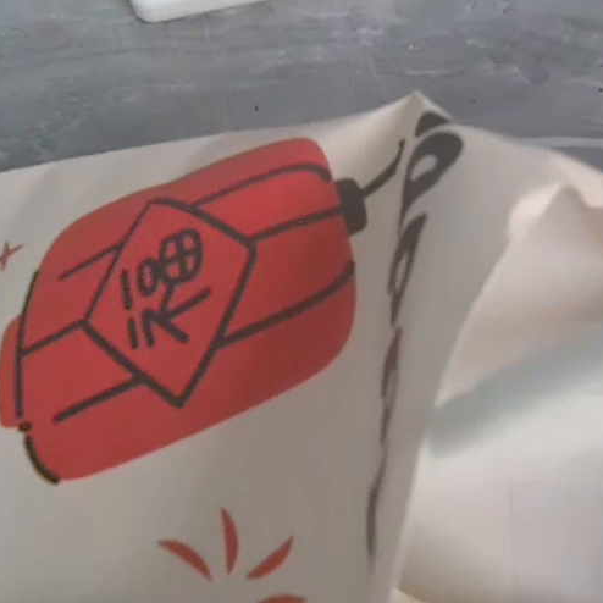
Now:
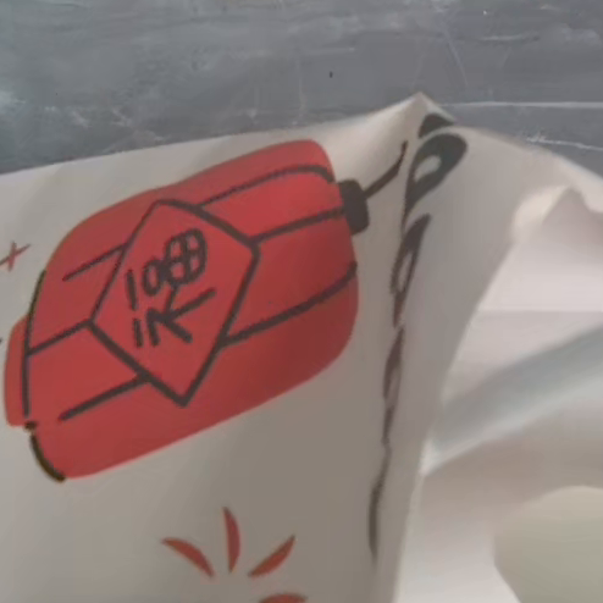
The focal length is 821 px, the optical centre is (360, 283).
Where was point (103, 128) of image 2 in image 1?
[22, 162]
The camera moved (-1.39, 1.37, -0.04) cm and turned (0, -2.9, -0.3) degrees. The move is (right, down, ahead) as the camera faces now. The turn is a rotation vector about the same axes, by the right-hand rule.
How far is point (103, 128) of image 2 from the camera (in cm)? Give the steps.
In image 1: (22, 162)
Lens distortion: small, but non-square pixels can throw off triangulation
Estimated depth ≈ 35.3 cm
